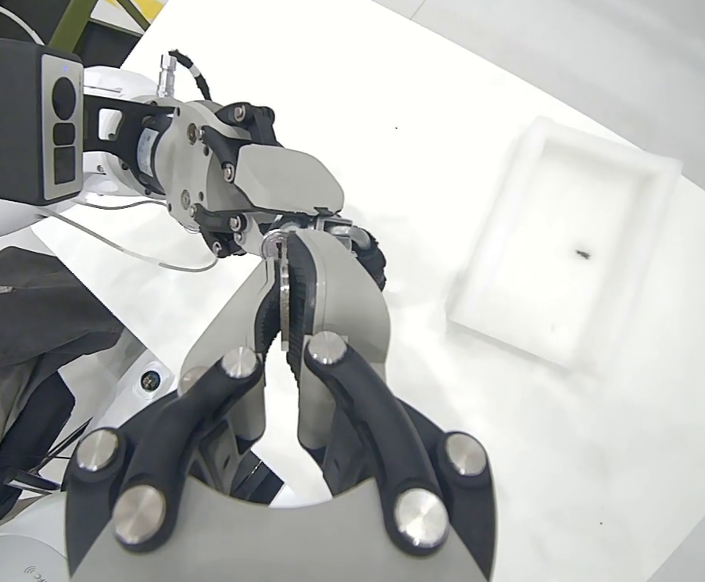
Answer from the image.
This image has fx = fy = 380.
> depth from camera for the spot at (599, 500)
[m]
approx. 0.473 meters
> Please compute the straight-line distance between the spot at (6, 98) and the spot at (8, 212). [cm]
approx. 16.8 centimeters
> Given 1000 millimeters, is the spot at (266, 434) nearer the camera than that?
yes
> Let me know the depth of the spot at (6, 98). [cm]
approx. 12.3 centimeters
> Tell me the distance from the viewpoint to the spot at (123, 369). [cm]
approx. 114.6 centimeters
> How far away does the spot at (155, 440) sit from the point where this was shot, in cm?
approx. 6.4 centimeters
